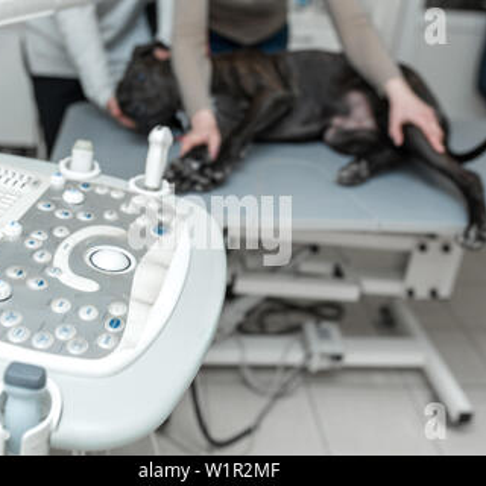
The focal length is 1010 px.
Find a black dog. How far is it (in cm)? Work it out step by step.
Position in the image: (296, 117)
Edges: (123, 78), (476, 157)
Size in pixels = √((476 − 123)² + (157 − 78)²) = 362 px
Physical size ≈ 78.6 cm
Depth = focal length × physical size / size in pixels = 1010 × 78.6 / 362 = 219.3 cm
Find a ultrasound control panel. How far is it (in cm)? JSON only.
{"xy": [61, 271], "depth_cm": 135.4}
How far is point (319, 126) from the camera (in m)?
2.251
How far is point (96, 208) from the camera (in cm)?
146.5
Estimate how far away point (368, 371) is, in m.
2.504
